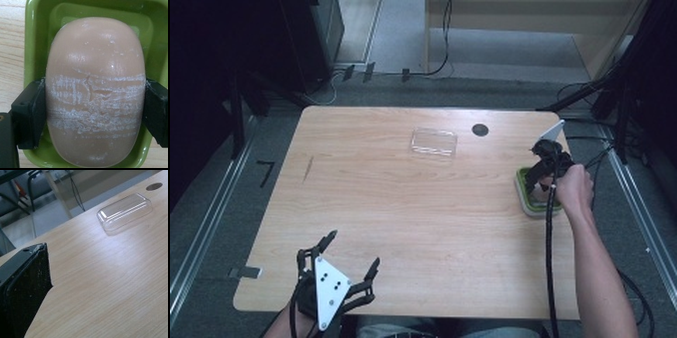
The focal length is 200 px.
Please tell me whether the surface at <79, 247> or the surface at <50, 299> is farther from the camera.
surface at <79, 247>
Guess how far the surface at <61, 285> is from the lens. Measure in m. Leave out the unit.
0.395
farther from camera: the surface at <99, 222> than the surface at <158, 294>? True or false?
true
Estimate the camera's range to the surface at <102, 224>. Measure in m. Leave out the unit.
0.493
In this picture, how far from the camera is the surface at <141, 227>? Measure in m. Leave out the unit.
0.421
